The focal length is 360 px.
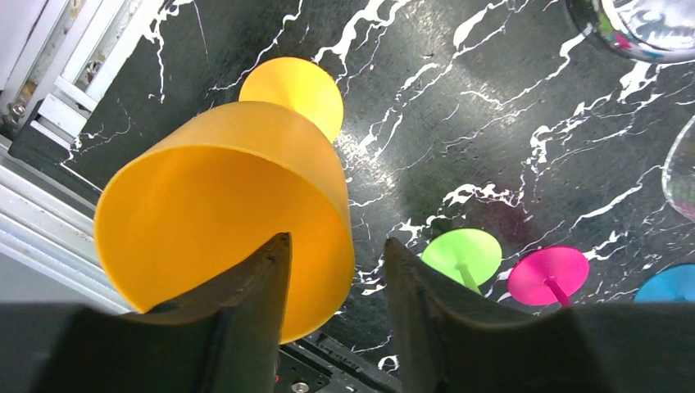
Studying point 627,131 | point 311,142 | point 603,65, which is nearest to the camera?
point 311,142

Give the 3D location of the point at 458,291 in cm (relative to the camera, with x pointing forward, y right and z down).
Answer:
(8.8, 2.9, 2.3)

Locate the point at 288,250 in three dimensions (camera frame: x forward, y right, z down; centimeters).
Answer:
(14.0, -2.1, 2.0)

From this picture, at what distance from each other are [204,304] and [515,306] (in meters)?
0.361

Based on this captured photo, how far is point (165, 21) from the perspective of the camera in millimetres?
226

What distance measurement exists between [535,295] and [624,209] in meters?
0.111

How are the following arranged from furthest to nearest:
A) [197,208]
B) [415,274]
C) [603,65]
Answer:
[603,65], [197,208], [415,274]

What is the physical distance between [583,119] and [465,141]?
8.6 centimetres

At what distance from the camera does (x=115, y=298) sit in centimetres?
34.9

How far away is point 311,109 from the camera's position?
0.252 meters

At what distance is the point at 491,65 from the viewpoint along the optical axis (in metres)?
0.240

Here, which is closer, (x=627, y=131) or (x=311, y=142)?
(x=311, y=142)

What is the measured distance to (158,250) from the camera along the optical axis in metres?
0.136

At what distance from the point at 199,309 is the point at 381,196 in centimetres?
23.1

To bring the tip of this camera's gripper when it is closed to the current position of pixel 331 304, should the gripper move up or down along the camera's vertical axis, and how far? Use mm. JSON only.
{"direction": "down", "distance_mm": 19}

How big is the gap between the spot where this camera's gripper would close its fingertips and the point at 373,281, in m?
0.203

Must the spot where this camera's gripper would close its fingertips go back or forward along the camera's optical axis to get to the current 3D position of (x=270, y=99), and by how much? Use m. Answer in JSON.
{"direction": "forward", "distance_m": 0.099}

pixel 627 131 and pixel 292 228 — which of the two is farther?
pixel 627 131

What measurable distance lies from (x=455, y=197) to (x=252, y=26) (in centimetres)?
19.9

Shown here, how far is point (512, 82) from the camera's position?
0.246m

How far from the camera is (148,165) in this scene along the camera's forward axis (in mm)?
114

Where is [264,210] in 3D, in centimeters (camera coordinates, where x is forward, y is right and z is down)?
(18.4, -4.0, 0.6)

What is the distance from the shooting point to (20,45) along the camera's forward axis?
0.886 ft

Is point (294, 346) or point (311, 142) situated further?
point (294, 346)

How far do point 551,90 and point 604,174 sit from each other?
9.2 centimetres

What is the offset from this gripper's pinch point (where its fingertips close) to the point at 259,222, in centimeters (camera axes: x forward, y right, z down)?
(3.1, -3.9, -0.6)

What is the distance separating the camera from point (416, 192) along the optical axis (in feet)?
0.954
